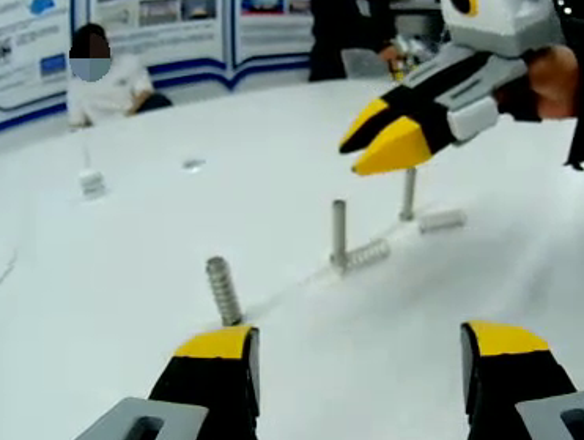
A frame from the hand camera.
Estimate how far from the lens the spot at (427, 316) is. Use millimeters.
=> 223 mm
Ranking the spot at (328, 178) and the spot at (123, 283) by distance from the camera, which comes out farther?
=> the spot at (328, 178)
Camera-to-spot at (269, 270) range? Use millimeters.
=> 289 mm
